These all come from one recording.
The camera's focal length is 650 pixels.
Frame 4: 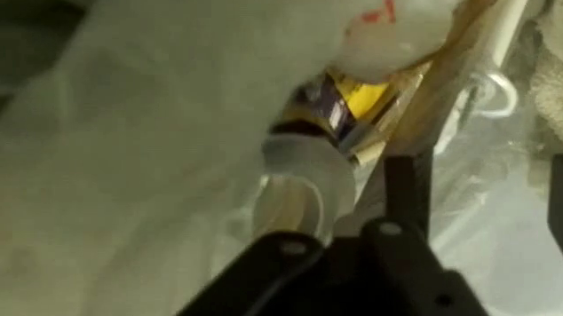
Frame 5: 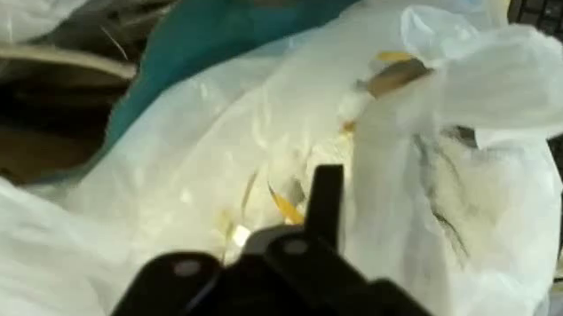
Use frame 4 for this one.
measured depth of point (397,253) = 11.5 cm
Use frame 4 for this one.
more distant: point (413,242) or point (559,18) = point (559,18)
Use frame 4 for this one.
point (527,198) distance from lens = 26.5 cm
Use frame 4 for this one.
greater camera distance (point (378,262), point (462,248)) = point (462,248)
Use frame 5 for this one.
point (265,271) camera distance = 12.2 cm
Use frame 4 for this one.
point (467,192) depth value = 26.7 cm
